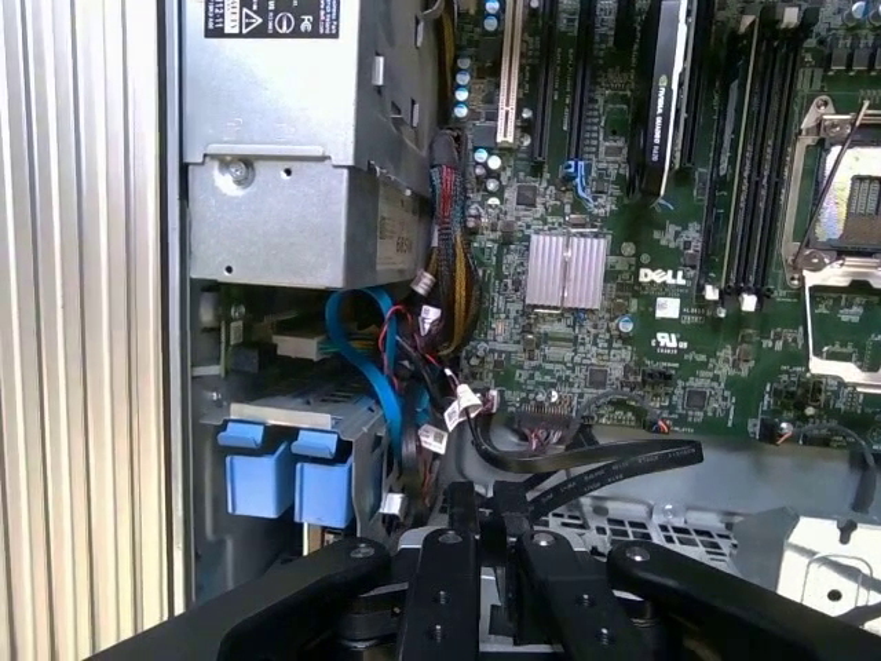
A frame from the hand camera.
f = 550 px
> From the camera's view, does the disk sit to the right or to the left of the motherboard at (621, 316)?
left
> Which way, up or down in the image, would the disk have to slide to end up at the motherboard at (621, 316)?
up
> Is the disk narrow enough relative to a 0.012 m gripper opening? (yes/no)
no
